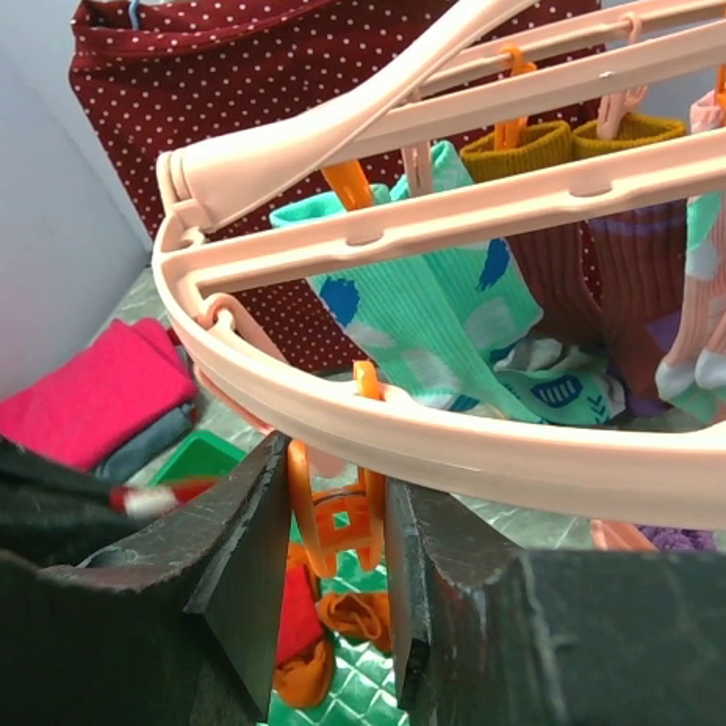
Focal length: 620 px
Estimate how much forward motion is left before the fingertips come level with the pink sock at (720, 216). about 0.224 m
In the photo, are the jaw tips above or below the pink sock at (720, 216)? below
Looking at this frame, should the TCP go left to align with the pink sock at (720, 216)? no
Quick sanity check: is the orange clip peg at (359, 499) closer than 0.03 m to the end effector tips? yes
